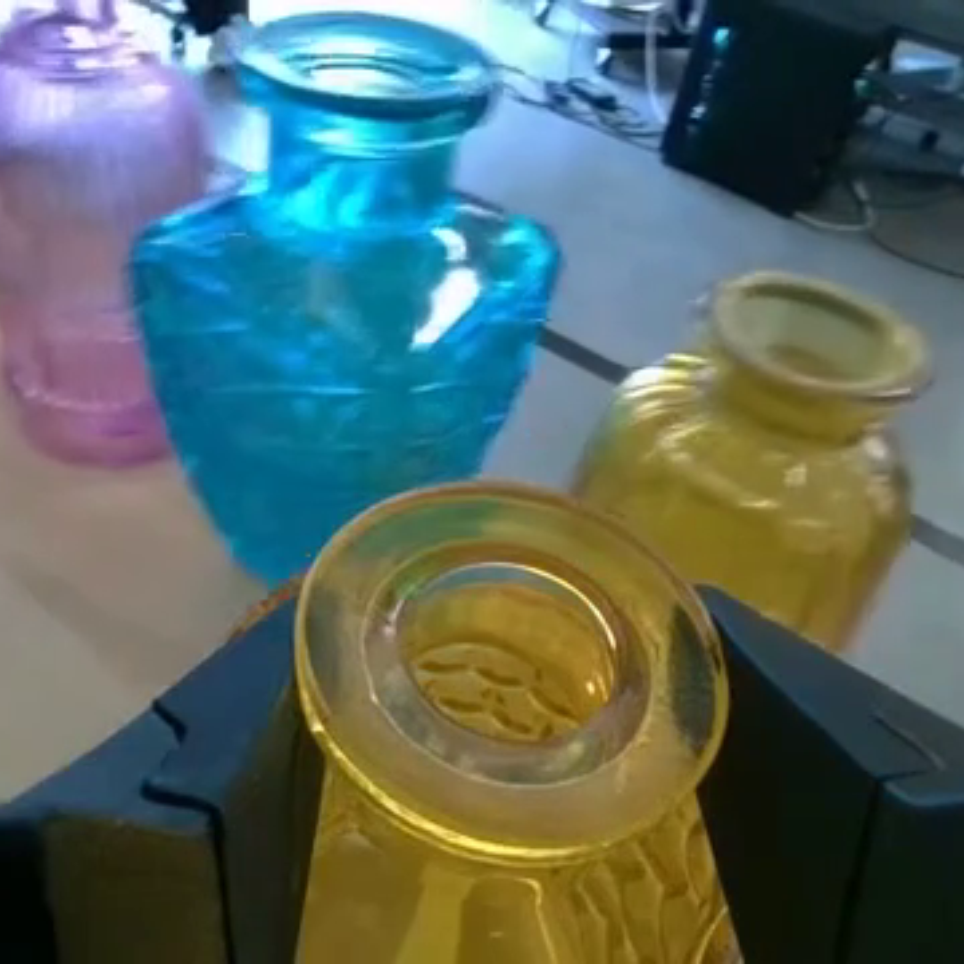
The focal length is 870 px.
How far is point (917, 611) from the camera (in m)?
1.443
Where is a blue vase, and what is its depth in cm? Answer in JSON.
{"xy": [341, 319], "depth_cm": 15.8}
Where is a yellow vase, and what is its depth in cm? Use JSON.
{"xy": [507, 777], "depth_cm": 8.2}
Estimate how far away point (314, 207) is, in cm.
15.7
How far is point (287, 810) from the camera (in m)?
0.079
